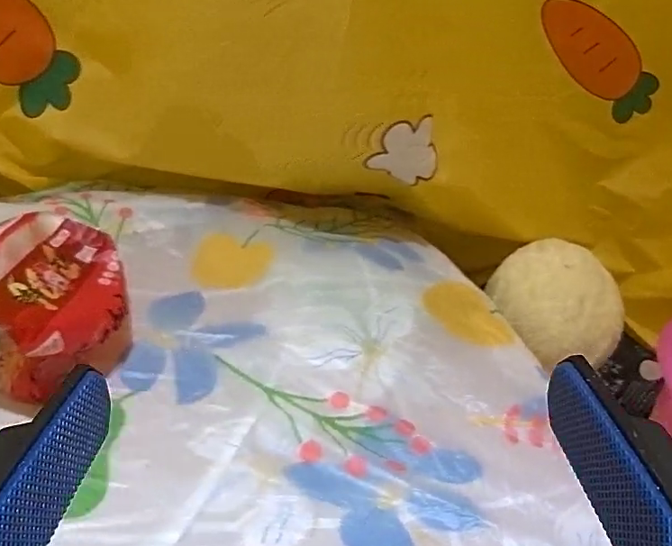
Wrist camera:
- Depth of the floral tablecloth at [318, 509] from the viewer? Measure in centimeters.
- 25.3 cm.
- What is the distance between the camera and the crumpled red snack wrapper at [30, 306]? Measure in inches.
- 9.6 in.
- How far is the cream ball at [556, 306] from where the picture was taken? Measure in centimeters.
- 45.0 cm.
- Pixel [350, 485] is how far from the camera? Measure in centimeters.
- 27.0 cm.
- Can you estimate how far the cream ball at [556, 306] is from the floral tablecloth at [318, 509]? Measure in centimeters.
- 29.2 cm.
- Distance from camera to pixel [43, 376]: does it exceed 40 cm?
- No.
